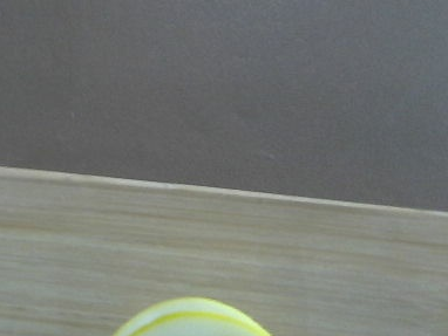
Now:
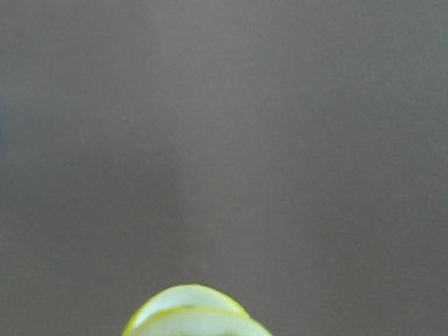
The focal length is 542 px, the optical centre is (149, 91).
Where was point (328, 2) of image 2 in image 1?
out of view
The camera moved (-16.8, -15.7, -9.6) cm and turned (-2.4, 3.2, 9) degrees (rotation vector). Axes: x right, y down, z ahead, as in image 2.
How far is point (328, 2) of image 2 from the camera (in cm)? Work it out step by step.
Same point in image 1: out of view, so can't triangulate
Depth by eye ≈ 35.0 cm
